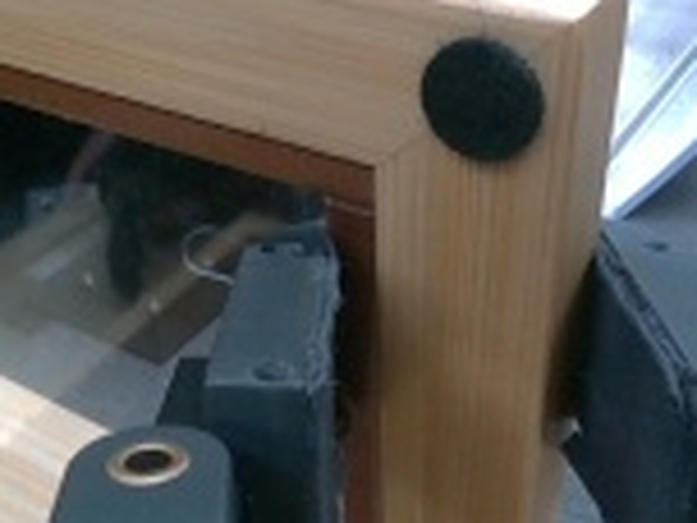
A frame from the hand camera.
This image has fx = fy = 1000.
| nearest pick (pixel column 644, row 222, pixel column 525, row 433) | Pixel column 525, row 433 |
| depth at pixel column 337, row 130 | 0.088 m |
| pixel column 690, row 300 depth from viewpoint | 0.084 m |
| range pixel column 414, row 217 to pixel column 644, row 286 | 0.021 m |
